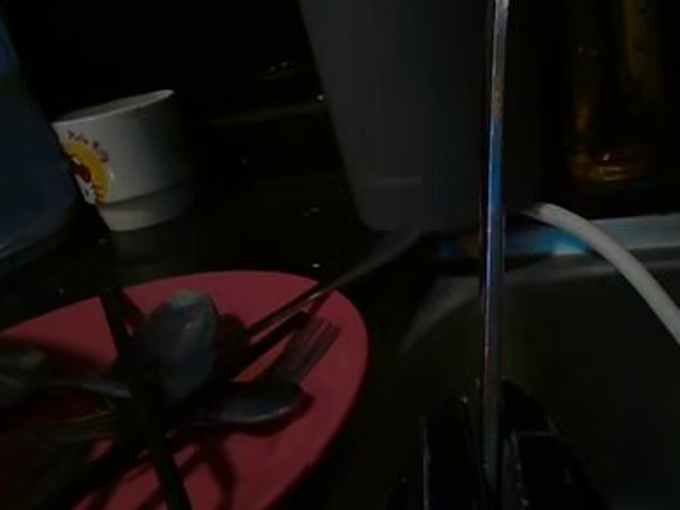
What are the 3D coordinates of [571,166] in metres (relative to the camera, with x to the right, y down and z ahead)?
(0.125, -0.048, 0.369)

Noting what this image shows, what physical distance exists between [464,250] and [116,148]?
253 mm

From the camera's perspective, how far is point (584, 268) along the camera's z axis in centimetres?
34.3

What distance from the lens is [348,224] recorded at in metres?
0.417

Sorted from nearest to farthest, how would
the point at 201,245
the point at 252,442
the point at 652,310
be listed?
the point at 252,442, the point at 652,310, the point at 201,245

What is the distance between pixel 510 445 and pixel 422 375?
209 mm

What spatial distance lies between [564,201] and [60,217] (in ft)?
1.157

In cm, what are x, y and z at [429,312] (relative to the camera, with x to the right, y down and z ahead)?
(4.3, 2.7, 33.0)

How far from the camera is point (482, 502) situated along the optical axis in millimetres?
77

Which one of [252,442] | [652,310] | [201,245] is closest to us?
[252,442]

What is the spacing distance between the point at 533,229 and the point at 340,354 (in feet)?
0.554

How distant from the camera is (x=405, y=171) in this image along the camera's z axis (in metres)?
0.353

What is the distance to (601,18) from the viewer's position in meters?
0.335

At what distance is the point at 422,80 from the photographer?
32.9cm

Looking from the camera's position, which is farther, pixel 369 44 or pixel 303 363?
pixel 369 44

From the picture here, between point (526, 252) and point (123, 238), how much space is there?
0.907 ft

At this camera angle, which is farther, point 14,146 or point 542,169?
point 14,146

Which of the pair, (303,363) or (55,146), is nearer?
(303,363)

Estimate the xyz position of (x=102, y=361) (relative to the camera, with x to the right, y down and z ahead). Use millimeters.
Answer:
(-97, 44, 297)

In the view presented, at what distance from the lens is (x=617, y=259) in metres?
0.311

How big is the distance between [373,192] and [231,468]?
196mm

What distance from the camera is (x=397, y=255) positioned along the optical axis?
1.102 feet

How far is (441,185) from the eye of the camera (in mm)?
348
